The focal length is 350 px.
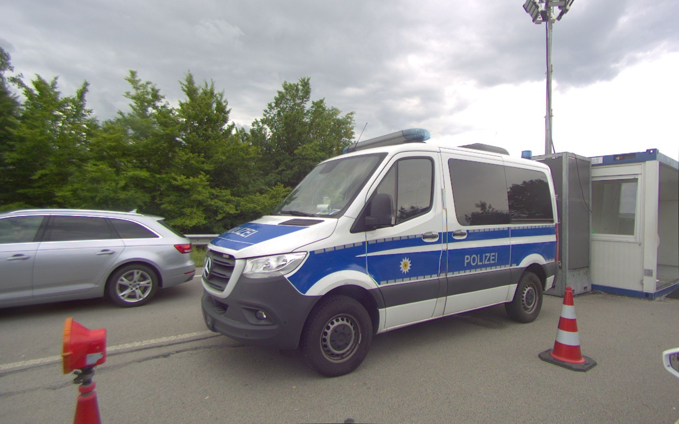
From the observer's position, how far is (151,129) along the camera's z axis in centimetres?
1333

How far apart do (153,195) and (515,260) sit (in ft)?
50.8

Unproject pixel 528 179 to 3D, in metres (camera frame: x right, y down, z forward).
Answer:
(2.76, -0.50, 5.17)

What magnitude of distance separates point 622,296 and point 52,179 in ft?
58.5

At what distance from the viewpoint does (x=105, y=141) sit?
12.7 metres

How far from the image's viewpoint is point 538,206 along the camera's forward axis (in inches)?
204

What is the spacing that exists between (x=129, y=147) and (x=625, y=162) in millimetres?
16606

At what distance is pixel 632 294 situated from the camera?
680 centimetres

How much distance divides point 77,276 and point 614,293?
9.38m

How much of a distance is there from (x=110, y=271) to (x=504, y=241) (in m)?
5.58

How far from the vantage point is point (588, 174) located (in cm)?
755

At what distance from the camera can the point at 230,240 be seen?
3.24 meters

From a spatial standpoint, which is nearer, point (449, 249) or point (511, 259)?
point (449, 249)

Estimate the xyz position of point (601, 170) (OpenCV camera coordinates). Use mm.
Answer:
(5469, -898, 7335)

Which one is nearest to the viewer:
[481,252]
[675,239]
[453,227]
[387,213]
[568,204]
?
[453,227]

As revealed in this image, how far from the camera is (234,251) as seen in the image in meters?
3.06

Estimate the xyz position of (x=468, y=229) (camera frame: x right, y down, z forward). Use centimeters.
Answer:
(155, 18, 428)

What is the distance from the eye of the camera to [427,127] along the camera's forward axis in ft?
13.3

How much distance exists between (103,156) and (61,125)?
6.00ft

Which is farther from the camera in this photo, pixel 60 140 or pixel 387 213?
pixel 60 140

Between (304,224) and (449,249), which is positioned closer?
(304,224)

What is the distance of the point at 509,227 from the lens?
474 cm

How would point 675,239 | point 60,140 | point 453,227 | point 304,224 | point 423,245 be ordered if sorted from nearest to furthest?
point 304,224 → point 423,245 → point 453,227 → point 675,239 → point 60,140
